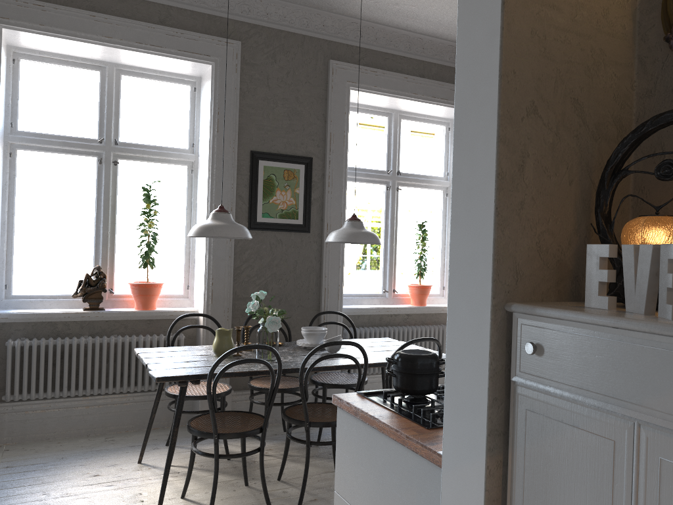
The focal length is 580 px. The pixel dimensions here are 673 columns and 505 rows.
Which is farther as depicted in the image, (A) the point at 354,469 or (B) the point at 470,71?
(A) the point at 354,469

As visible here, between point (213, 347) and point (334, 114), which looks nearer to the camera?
point (213, 347)

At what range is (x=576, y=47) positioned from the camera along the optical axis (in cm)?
146

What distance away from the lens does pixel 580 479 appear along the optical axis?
1.16 m

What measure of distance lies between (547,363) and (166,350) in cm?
300

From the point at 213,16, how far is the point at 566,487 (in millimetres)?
4199

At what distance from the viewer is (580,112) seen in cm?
147

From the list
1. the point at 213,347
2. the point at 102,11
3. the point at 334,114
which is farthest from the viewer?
the point at 334,114

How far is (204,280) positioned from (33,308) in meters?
1.21

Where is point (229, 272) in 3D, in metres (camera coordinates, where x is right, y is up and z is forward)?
(-1.01, -0.15, 4.44)

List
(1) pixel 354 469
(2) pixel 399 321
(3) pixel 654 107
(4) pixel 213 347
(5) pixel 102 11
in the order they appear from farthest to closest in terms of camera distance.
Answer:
(2) pixel 399 321 > (5) pixel 102 11 > (4) pixel 213 347 > (1) pixel 354 469 > (3) pixel 654 107

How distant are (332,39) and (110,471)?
11.8 ft

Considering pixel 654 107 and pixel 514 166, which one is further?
pixel 654 107

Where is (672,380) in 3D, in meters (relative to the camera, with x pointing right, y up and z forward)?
(0.53, -0.22, 0.99)

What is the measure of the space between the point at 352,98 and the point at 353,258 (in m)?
4.43

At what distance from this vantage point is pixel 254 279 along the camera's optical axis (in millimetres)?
4564

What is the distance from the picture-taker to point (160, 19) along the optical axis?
4210 millimetres

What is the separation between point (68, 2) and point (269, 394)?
2.99 m

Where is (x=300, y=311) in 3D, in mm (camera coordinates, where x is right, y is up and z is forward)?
(-497, -480, 4747)

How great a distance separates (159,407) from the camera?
4.43 meters

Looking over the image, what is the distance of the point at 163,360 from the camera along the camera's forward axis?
340 cm

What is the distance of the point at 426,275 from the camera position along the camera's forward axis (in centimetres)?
1004

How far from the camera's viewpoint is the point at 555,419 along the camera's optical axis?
123cm
